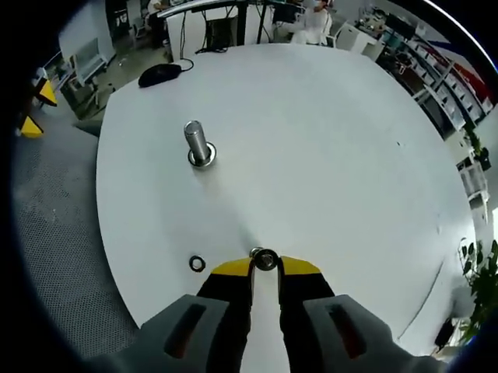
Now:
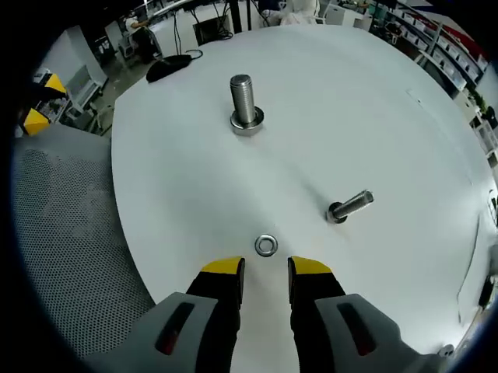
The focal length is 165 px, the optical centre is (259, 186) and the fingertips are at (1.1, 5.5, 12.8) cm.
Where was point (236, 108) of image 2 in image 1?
[191, 148]
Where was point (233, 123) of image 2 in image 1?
[189, 158]
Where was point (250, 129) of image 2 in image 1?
[203, 166]
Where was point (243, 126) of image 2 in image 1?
[198, 162]
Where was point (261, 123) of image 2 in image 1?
[212, 160]
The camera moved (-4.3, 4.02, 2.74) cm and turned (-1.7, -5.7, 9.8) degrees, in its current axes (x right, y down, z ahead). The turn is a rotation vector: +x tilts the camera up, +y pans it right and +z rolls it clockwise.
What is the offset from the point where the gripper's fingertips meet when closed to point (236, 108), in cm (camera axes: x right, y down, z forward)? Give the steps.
Match in image 1: (191, 148)
Lens distortion: too large to triangulate
Depth by eye ~ 14.9 cm
Right of the camera ~ -2.4 cm
Down from the camera ~ -7.8 cm
Offset = (right, down, depth) - fingertips = (-2.4, -7.8, 14.9) - (1.1, 5.5, 12.8) = (-3.5, -13.3, 2.1) cm
Between the fingers? no
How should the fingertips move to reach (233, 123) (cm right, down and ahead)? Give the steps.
Match in image 1: (189, 158)
Lens distortion: small
With the camera's turn undone = (189, 158) rotated by (1.7, 5.7, -9.8) degrees = (203, 165)
Shift in y = 165 - 123 = 42 px
Pixels from centre = 165 - 186 = -21 px
Depth = (focal length * move down - pixels from centre * move ahead) / shift = (165 * 4.02 - (-21) * 2.74) / 42 = (663.3 - (-57.54)) / 42 = 720.84 / 42 = 17.2 cm
Right of the camera ~ -3.0 cm
Down from the camera ~ -6.9 cm
Offset = (right, down, depth) - fingertips = (-3.0, -6.9, 17.2) - (1.1, 5.5, 12.8) = (-4.1, -12.4, 4.4) cm
Between the fingers? no
